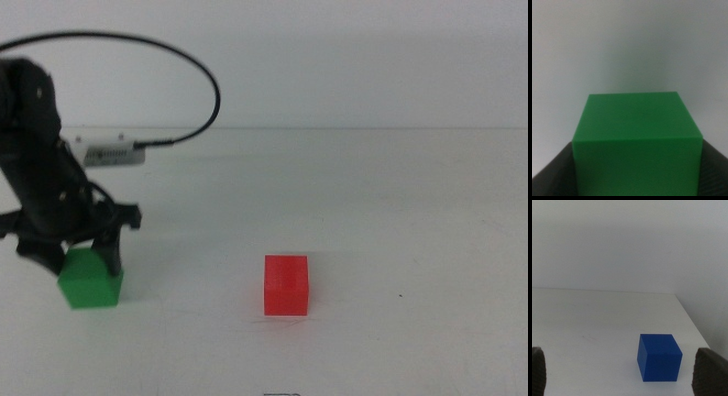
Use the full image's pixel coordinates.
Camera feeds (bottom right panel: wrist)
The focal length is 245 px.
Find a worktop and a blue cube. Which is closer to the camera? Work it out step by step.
Worktop: pixel (543, 320), depth ≈ 50.5 cm
Blue cube: pixel (658, 356), depth ≈ 33.3 cm
Depths: 33.3 < 50.5
Closer to the camera: blue cube
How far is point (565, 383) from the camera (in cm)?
34.6
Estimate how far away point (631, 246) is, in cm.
60.8
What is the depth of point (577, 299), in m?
0.603
